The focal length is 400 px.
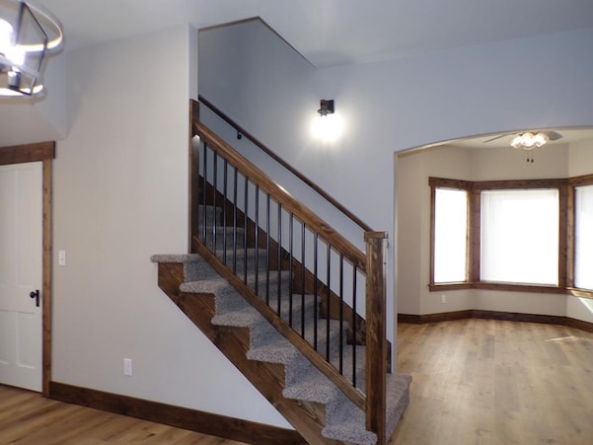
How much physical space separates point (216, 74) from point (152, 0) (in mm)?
1818

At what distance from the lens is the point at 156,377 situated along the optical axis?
2.99 metres

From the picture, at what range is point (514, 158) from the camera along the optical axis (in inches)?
257

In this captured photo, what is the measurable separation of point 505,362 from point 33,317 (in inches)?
185

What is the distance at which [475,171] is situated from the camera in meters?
6.76

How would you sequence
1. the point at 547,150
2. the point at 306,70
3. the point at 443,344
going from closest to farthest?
the point at 306,70, the point at 443,344, the point at 547,150

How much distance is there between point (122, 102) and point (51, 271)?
157 centimetres

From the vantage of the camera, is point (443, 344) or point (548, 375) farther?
point (443, 344)

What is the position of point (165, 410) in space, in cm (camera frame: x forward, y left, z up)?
(295, 96, -138)

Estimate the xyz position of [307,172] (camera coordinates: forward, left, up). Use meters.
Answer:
(3.82, -0.10, 0.47)

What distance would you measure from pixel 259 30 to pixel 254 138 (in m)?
1.20

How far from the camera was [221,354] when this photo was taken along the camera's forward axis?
9.04 ft

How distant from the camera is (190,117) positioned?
9.64 feet

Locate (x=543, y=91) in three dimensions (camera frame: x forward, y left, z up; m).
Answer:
(2.98, -1.83, 0.97)

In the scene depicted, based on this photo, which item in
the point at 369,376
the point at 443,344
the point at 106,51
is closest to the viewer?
the point at 369,376

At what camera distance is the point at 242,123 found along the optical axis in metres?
4.23

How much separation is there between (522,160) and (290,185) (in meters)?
4.54

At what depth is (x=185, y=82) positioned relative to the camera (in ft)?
9.71

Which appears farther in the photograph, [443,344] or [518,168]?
[518,168]

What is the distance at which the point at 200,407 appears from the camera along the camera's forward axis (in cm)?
283

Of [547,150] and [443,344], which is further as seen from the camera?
[547,150]

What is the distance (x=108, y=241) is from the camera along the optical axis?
321 cm

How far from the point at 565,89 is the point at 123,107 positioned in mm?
3313
